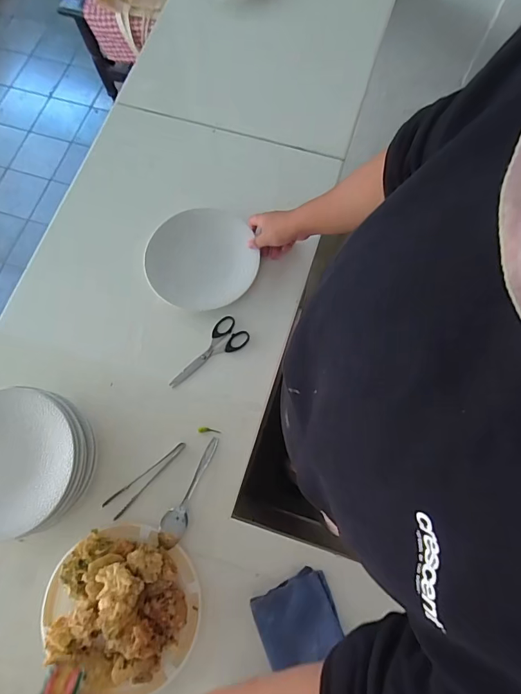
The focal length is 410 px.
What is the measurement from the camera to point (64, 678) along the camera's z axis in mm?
457

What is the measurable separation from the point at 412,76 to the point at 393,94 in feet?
0.210

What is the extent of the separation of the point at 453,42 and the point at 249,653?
1.531 m

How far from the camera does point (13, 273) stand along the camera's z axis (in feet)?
5.688

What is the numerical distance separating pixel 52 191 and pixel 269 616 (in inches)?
76.65

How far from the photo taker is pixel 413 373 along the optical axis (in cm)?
23.9

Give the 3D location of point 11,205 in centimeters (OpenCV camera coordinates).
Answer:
(-113.6, -64.5, 187.3)

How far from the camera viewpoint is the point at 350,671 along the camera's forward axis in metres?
0.336

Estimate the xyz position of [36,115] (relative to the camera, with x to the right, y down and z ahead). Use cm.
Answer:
(-114.8, -118.4, 209.8)

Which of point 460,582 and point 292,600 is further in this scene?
point 292,600

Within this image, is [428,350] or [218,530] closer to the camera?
[428,350]

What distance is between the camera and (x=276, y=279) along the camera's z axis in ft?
2.448

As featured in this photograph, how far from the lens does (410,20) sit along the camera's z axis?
1.059 metres

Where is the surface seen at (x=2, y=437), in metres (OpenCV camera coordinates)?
(-0.376, 0.133, 0.597)

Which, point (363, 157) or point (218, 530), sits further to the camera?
point (363, 157)

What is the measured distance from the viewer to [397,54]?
1122mm

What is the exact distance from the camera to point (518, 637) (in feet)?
0.599

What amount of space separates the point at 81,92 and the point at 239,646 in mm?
2522

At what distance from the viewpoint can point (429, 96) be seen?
1275mm

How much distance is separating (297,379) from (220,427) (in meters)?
0.316

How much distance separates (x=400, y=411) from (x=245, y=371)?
1.552 ft

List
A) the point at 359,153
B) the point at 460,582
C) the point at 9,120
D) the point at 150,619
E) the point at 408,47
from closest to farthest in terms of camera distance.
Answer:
the point at 460,582
the point at 150,619
the point at 408,47
the point at 359,153
the point at 9,120

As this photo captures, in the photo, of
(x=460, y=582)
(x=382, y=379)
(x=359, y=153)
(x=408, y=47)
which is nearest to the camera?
(x=460, y=582)
